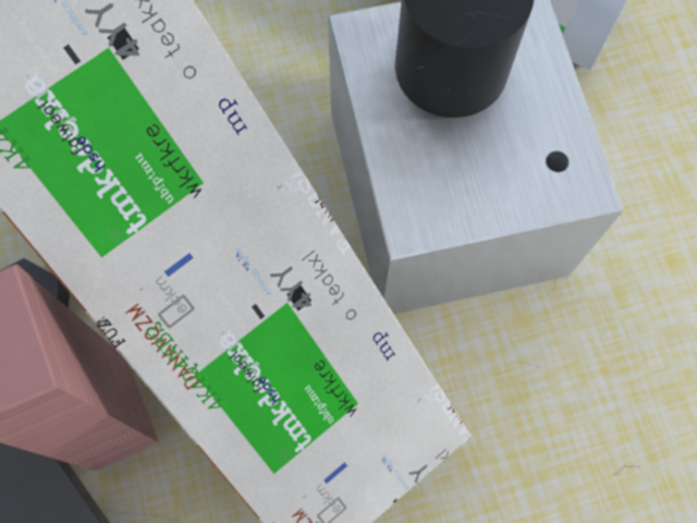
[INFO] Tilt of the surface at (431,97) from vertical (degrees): 0°
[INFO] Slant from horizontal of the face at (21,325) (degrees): 0°
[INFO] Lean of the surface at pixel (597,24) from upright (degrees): 34°
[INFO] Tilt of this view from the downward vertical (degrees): 18°
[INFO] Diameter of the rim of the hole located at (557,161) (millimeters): 7 mm
